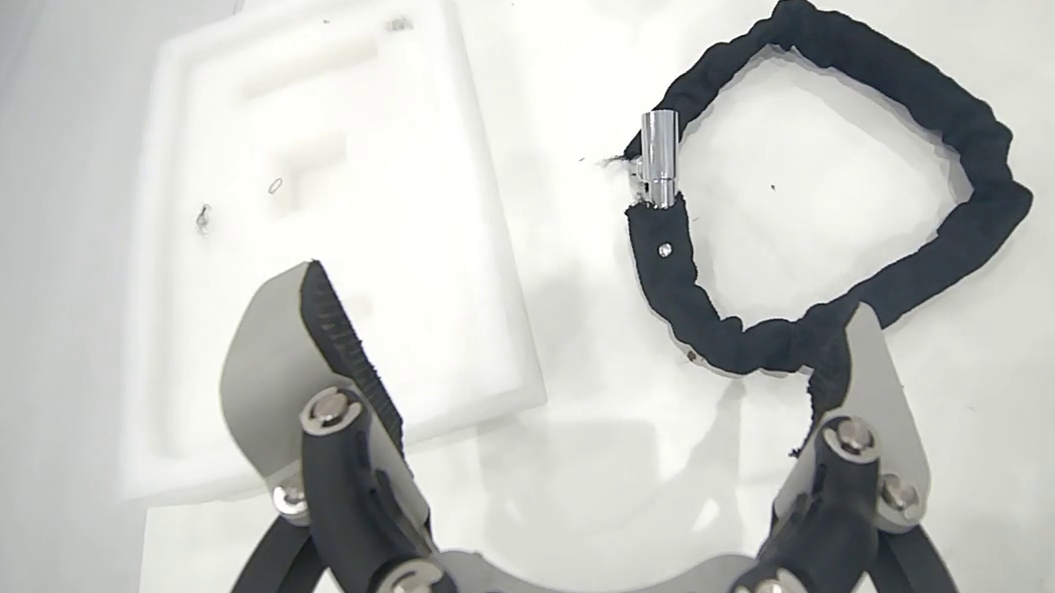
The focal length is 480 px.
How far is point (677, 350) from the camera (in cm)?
24.0
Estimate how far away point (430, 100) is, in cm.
27.2
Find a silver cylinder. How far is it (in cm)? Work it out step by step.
Pixel: (657, 171)
Edge pixels: (658, 110), (658, 206)
Size in pixels = 206 - 110 = 96 px
True size ≈ 4.9 cm
Distance = focal length * true size / size in pixels = 480 * 4.9 / 96 = 24.5 cm
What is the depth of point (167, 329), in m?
0.24
